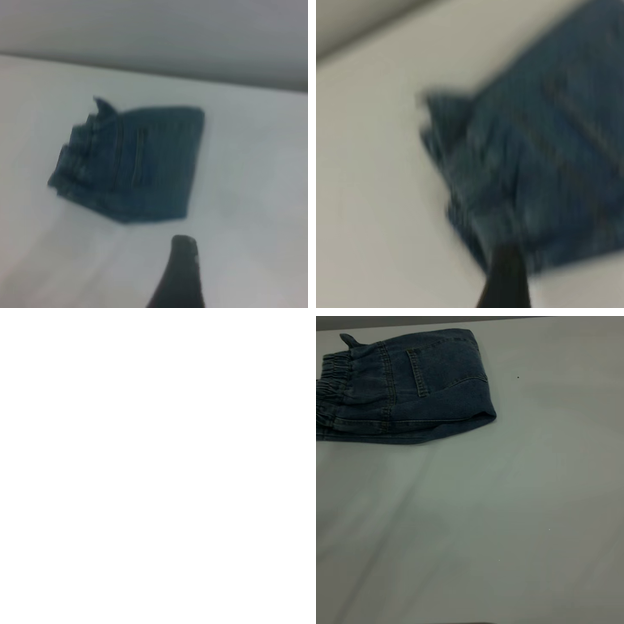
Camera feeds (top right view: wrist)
Q: Depth reading at pixel (379, 74)?
(a) 5.4 inches
(b) 2.7 inches
(c) 10.8 inches
(d) 21.3 inches
A: d
Q: the depth at the pants near (573, 151)?
(a) 9.7 inches
(b) 18.2 inches
(c) 34.1 inches
A: b
Q: What's the depth to pixel (331, 96)?
(a) 6.3 inches
(b) 39.8 inches
(c) 11.6 inches
(d) 21.5 inches
A: d
Q: how far past pixel (603, 226) is pixel (395, 166), depth-wise
(a) 2.7 inches
(b) 1.4 inches
A: a
Q: Distance of pixel (331, 96) relative to the pants near (573, 151)?
(a) 10.6 inches
(b) 5.7 inches
A: a
Q: what depth is pixel (431, 210) at
(a) 28.2 inches
(b) 19.5 inches
(c) 13.4 inches
A: b
Q: If I'm looking through this camera, how far away is pixel (542, 283)?
(a) 4.6 inches
(b) 9.1 inches
(c) 18.1 inches
(d) 2.3 inches
A: c
Q: Tell me the distance from the camera to pixel (546, 250).
(a) 17.7 inches
(b) 4.8 inches
(c) 9.2 inches
A: a
